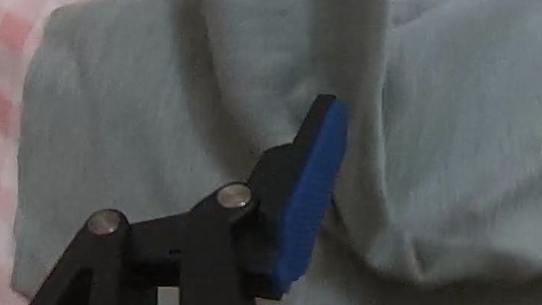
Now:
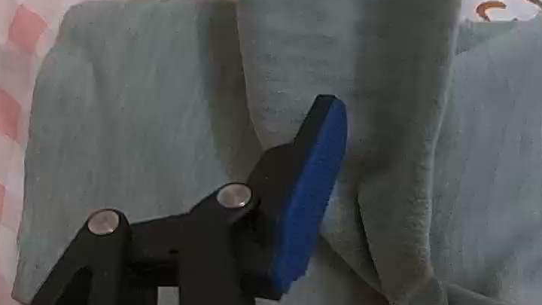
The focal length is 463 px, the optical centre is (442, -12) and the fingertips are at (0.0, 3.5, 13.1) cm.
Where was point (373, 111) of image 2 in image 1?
[329, 71]
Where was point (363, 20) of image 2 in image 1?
out of view
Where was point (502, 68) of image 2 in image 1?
[450, 32]
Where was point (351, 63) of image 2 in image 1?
[307, 29]
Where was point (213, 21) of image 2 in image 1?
[183, 9]
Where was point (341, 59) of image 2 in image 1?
[297, 26]
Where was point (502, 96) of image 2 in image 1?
[453, 57]
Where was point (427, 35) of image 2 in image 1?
out of view
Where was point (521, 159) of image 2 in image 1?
[477, 116]
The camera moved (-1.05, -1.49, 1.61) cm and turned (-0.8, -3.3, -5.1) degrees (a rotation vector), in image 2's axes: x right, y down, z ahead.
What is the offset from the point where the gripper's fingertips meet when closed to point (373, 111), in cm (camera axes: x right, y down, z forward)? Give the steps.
Same point in image 1: (329, 71)
Lens distortion: small
Without the rotation = (329, 71) rotated by (0.8, 3.3, 5.1) degrees = (351, 54)
Shift in y = 54 - 111 = -57 px
Pixels from centre = 54 - (-12) = 66 px
Depth = (focal length * move down - pixels from centre * move ahead) / shift = (463 * (-1.49) - 66 * 1.61) / (-57) = (-689.87 - 106.26) / (-57) = -796.13 / (-57) = 14.0 cm
Right of the camera ~ -2.2 cm
Down from the camera ~ 3.9 cm
From the fingertips = (right, down, depth) - fingertips = (-2.2, 3.9, 14.0) - (0.0, 3.5, 13.1) = (-2.2, 0.4, 0.9) cm
Between the fingers? maybe
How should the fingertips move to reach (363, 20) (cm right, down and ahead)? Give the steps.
Same point in image 1: out of view, so can't triangulate
Depth ~ 14.2 cm
Right of the camera = (x - centre x) * depth / focal length = (363 - 442) * 14.2 / 463 = -2.4 cm
Down from the camera = (y - centre y) * depth / focal length = (20 - (-12)) * 14.2 / 463 = 1.0 cm
From the fingertips = (right, down, depth) - fingertips = (-2.4, 1.0, 14.2) - (0.0, 3.5, 13.1) = (-2.4, -2.5, 1.1) cm
Between the fingers? no
